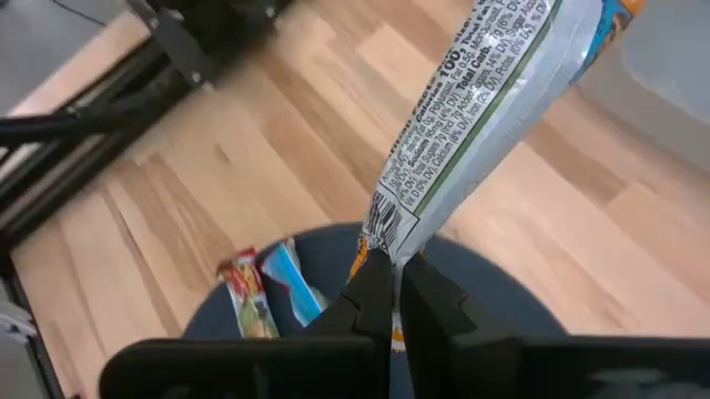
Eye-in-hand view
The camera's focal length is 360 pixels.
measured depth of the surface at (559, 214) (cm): 29
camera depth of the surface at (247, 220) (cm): 36
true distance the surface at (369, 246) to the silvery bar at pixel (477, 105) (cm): 5
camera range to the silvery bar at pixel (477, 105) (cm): 9
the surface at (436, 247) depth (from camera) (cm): 31
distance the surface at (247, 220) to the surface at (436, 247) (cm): 18
